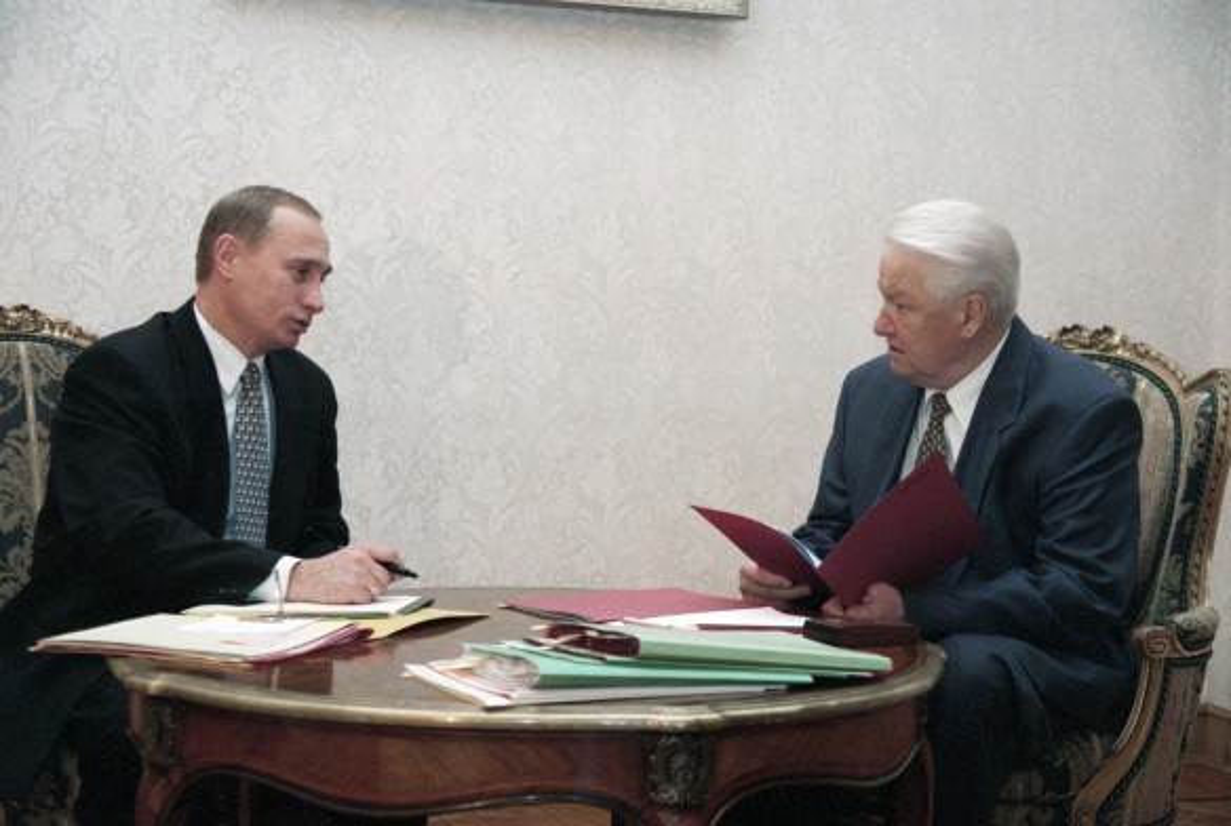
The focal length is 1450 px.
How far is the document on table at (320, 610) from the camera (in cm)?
218.2
